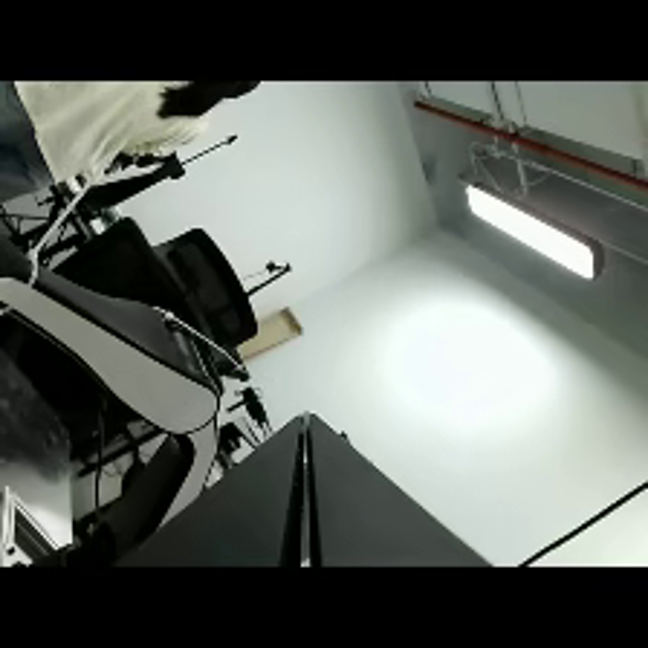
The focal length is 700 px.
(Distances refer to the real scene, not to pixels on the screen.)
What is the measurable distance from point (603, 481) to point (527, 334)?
105.6 centimetres

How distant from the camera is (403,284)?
4.714 m

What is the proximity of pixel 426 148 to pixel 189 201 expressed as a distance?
159.0 centimetres

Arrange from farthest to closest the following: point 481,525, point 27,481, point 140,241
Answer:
point 481,525, point 140,241, point 27,481

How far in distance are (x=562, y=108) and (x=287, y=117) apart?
1.692m

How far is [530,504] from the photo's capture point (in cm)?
333.3

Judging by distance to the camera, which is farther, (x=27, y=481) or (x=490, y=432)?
(x=490, y=432)

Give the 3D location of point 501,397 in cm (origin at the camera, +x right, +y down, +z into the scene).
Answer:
(110.0, 34.5, 381.6)

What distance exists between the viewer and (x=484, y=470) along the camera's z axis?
3537 millimetres

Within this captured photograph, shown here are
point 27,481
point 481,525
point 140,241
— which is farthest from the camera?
point 481,525

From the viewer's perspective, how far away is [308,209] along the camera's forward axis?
4.519 m

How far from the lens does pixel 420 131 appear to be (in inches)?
176.09

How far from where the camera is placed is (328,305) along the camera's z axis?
15.740ft

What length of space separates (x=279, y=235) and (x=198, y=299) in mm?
2849

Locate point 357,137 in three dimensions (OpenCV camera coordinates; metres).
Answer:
(0.350, -1.245, 4.373)

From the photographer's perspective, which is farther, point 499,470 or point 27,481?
point 499,470

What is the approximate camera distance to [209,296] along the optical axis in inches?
69.07

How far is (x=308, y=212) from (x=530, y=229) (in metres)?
1.452

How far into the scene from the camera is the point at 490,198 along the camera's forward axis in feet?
12.783

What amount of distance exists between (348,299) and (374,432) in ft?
3.845

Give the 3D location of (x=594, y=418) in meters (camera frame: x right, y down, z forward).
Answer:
(1.501, 0.426, 3.561)

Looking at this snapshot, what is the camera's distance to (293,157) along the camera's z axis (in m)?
4.297
